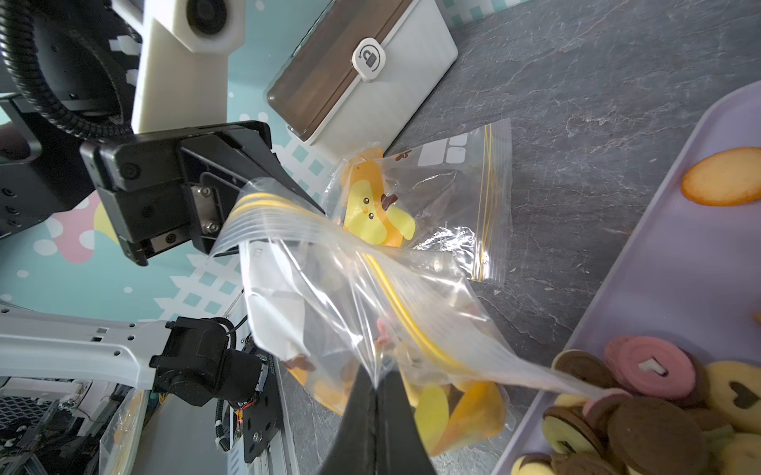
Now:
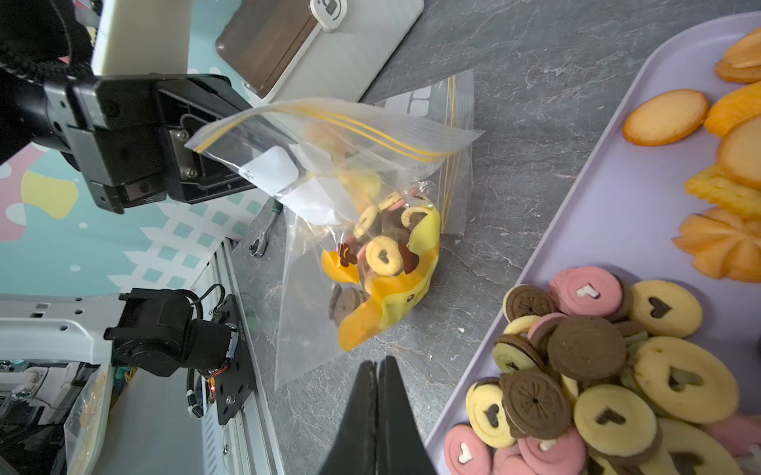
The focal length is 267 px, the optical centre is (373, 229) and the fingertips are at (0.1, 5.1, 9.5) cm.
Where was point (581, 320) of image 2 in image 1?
[648, 403]
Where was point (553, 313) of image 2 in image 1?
[612, 389]
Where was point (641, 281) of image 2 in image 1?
[718, 361]
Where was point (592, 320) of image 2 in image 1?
[661, 406]
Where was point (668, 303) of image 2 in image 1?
[755, 391]
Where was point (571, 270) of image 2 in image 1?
[630, 339]
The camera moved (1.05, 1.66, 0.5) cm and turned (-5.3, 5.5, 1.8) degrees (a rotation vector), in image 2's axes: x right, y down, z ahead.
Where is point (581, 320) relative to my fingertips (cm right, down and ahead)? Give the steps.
In image 1: (648, 403)
Lens distortion: small, but non-square pixels can throw off triangulation
Depth by eye ≈ 14.4 cm
Right of the camera ≈ 11.2 cm
Down from the camera ≈ 4.6 cm
Offset = (right, down, depth) - fingertips = (11.2, 4.6, 14.4) - (0.1, 5.1, 9.5) = (11.1, -0.5, 4.9) cm
Would the fingertips close on that exact spot? no
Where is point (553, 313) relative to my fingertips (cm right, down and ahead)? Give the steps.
In image 1: (612, 389)
Lens distortion: small, but non-square pixels can throw off triangulation
Depth by eye ≈ 16.3 cm
Right of the camera ≈ 11.0 cm
Down from the camera ≈ 4.8 cm
Offset = (right, down, depth) - fingertips = (11.0, 4.8, 16.3) - (0.1, 5.1, 9.5) = (10.9, -0.3, 6.8) cm
Would the fingertips close on that exact spot? no
